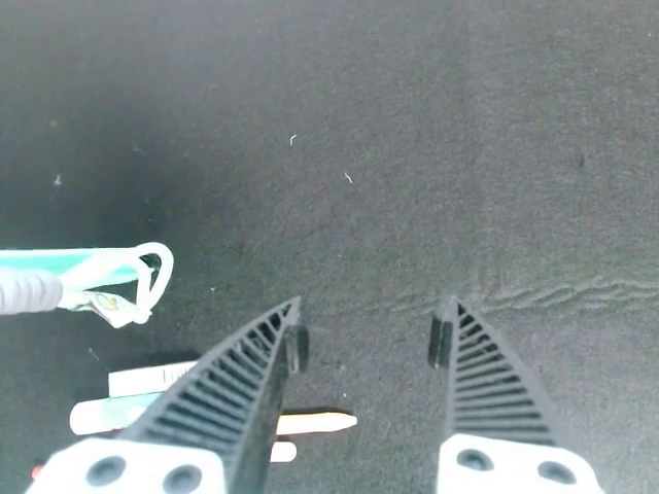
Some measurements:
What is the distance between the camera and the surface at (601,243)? 304 millimeters
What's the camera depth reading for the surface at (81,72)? 358 millimeters
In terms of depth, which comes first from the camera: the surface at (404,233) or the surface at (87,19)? the surface at (404,233)
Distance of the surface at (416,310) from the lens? 307 millimeters
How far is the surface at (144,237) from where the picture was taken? 331 millimeters
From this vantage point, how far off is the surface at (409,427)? 295 millimeters
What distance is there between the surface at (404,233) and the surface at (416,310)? 53 millimeters
